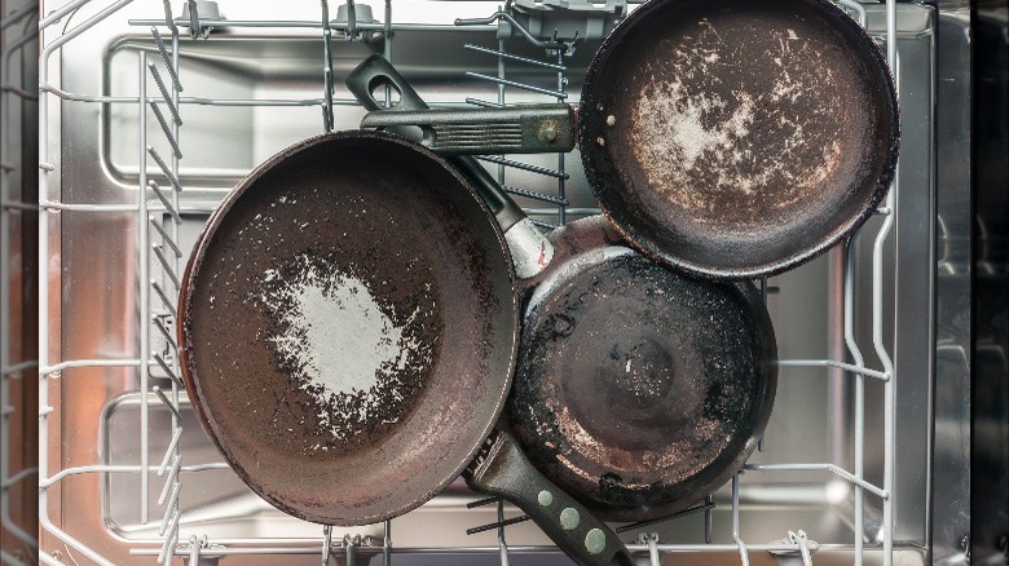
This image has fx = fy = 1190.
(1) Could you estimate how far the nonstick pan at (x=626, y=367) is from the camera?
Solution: 78 cm, roughly.
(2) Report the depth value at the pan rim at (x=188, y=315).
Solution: Looks like 72 cm.
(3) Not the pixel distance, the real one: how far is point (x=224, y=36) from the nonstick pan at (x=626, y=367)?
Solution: Just about 37 cm.
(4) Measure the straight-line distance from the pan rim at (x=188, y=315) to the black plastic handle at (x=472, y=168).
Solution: They're about 21 cm apart.
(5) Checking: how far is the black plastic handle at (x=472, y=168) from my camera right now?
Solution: The camera is 79 cm from the black plastic handle at (x=472, y=168).
